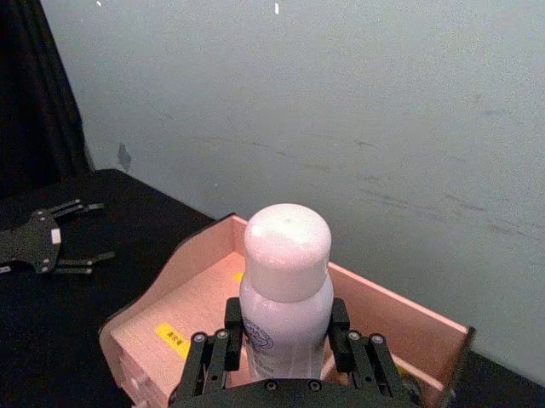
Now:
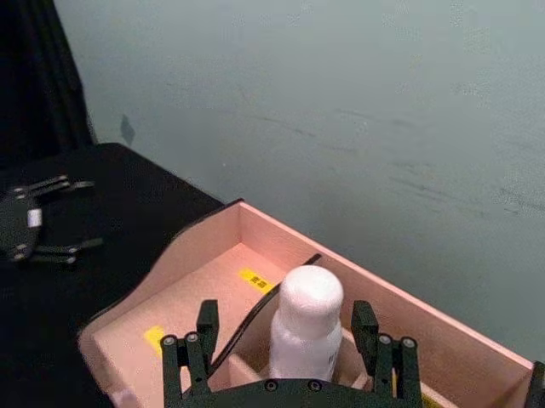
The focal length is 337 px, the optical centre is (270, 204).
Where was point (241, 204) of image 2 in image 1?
[234, 217]
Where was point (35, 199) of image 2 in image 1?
[54, 220]
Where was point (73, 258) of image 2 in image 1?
[90, 270]
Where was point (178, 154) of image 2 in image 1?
[173, 177]
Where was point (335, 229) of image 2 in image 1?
hidden
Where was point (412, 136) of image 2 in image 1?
[374, 154]
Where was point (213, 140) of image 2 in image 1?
[205, 163]
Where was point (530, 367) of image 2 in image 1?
[465, 332]
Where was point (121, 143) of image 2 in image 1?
[118, 168]
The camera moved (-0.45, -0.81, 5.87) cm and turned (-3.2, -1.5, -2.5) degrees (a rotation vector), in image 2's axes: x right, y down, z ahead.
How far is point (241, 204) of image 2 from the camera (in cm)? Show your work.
In image 1: (234, 217)
Lens distortion: small
Without the rotation = (234, 217) rotated by (3.2, 1.5, 2.5) degrees = (243, 197)
Shift in y = 197 - 204 = -7 px, too small to triangulate
Depth by eye: about 35.6 cm
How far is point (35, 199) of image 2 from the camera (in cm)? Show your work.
In image 1: (54, 220)
Lens distortion: small
Without the rotation = (54, 220) rotated by (3.2, 1.5, 2.5) degrees = (66, 192)
Shift in x = 66 - 35 = 31 px
Pixels from centre = 66 - 270 = -204 px
Depth = (focal length * move right - pixels from centre * move ahead) / shift = (337 * (-0.45) - (-204) * 5.87) / 31 = (-151.65 - (-1197.48)) / 31 = 1045.83 / 31 = 33.7 cm
